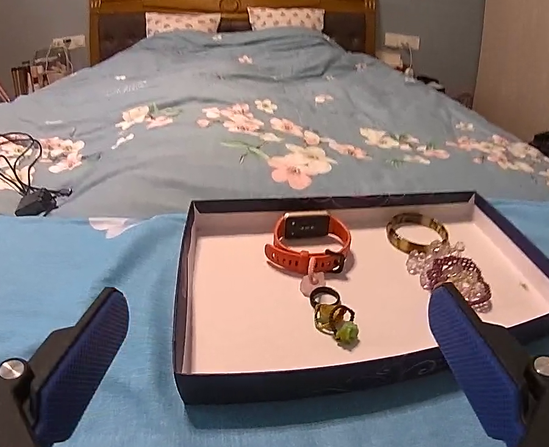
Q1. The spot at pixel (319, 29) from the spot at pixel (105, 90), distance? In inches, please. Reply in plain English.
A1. Straight-line distance, the spot at pixel (319, 29) to the spot at pixel (105, 90): 52.3 in.

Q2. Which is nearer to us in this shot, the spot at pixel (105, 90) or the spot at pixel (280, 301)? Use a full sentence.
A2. Depth-wise, of the spot at pixel (105, 90) and the spot at pixel (280, 301), the nearer is the spot at pixel (280, 301).

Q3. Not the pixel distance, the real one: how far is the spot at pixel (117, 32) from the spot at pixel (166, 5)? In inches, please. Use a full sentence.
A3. The estimated distance from the spot at pixel (166, 5) to the spot at pixel (117, 32) is 13.6 in.

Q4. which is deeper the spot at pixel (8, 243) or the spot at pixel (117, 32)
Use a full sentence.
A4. Seen from the camera, of the spot at pixel (8, 243) and the spot at pixel (117, 32) the further one is the spot at pixel (117, 32).

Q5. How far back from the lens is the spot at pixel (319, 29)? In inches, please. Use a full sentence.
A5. The depth at the spot at pixel (319, 29) is 74.7 in.

